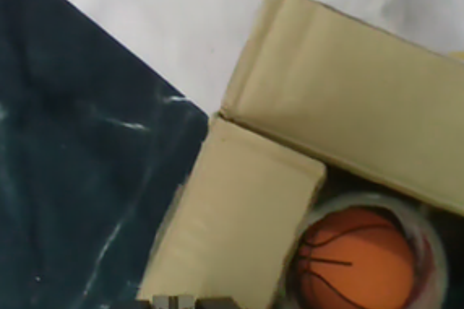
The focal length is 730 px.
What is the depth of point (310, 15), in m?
0.260
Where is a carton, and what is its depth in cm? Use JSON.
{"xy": [352, 103], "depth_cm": 26.7}
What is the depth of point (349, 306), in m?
0.363
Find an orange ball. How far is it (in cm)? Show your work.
Location: (352, 261)
Endpoints: (299, 297), (408, 242)
Size in pixels = √((408 - 299)² + (297 - 242)²) = 122 px
True size ≈ 6.1 cm
Distance = focal length × true size / size in pixels = 730 × 6.1 / 122 = 36.5 cm
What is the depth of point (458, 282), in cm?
37.4
